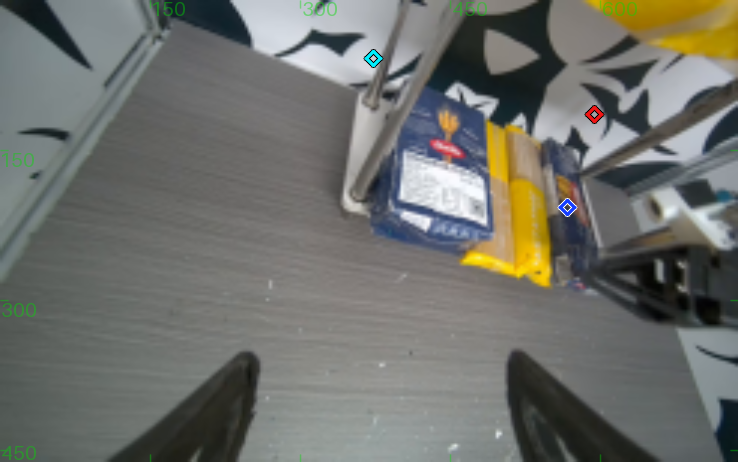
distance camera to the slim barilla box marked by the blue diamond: 0.443 meters
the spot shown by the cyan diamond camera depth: 0.499 meters
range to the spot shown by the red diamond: 0.579 meters
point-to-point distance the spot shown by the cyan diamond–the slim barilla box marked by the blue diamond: 0.435 meters
